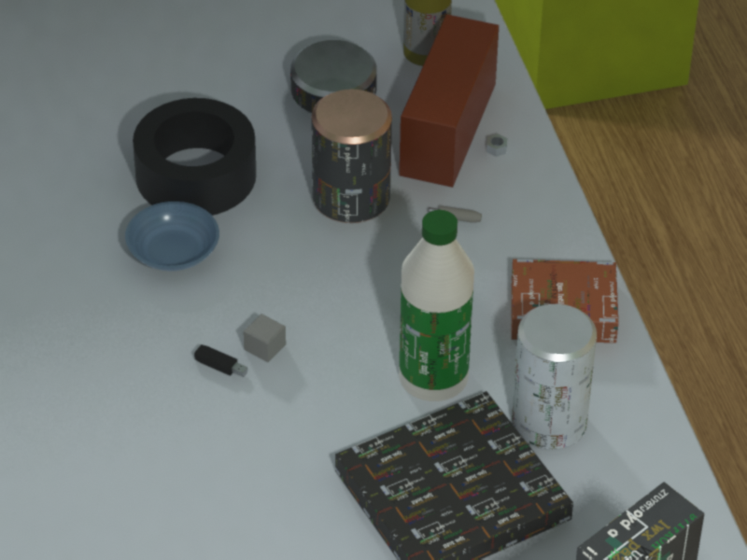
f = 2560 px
In the actual world, the bowl at [172, 235] is how far from the box at [454, 484]? Give it in centimeters. Answer in JSON. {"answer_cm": 41}
Where along the depth axis is point [570, 543], counting from the camera? Give it in centimeters. Answer in JSON. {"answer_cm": 215}
Estimate the camera's range to the box at [454, 484]. Give it in centimeters. Answer in JSON. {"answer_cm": 216}
Tell me the distance from the viewpoint to point [147, 208]. Give it in centimeters. Answer in JSON. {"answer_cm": 239}
Does point [441, 35] fall at a range of less than 600 cm from the camera? Answer in JSON. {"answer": true}
Along the viewing direction, how far away is the bowl at [172, 235]? Give it in centimeters. Answer in JSON. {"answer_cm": 239}
Give the 3D distance separating the plug at [461, 214] and point [441, 35]. Give it in centimeters. Answer in JSON. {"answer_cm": 19}
does point [591, 353] exceed 100 cm in distance from the camera
Answer in JSON. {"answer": true}
